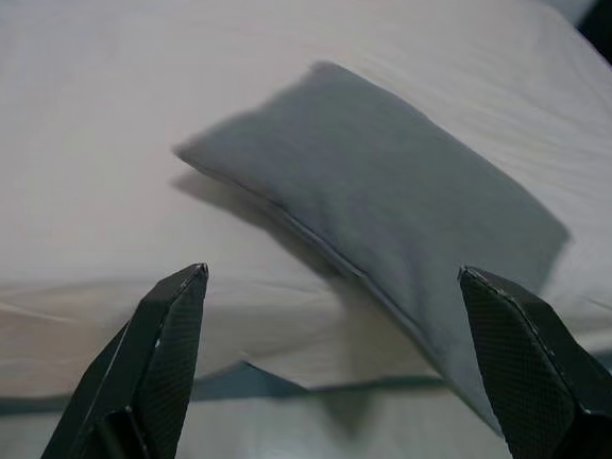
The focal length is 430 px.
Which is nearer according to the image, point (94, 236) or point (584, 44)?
point (94, 236)

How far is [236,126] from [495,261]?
0.270 m

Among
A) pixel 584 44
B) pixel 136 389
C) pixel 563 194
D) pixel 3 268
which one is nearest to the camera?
pixel 136 389

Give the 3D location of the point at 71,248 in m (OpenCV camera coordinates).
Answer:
(-0.219, 0.017, 0.395)

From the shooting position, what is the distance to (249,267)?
419 millimetres

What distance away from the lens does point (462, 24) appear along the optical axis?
2.669 feet

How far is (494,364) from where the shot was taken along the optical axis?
0.096 m

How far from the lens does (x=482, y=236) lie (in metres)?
0.398

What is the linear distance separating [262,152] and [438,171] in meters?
0.171

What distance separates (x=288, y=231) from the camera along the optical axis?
446mm

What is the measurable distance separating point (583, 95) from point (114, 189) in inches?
31.05

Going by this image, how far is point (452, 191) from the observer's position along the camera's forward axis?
41.2cm

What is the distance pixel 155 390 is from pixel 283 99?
15.65 inches

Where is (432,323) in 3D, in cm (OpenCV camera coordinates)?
(10.2, 7.5, 34.8)

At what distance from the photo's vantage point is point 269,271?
42.2 cm

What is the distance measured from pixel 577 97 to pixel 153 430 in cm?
88.9

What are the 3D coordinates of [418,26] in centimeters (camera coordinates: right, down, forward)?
(20.7, -37.8, 78.9)

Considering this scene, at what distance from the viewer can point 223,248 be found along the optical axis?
1.389 ft

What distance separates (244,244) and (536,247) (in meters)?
0.286

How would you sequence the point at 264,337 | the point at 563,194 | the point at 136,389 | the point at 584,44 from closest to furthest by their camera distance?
the point at 136,389 < the point at 264,337 < the point at 563,194 < the point at 584,44

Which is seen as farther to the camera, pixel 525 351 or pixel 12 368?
pixel 12 368

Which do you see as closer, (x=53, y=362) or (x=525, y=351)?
(x=525, y=351)

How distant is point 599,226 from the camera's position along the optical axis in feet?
1.798
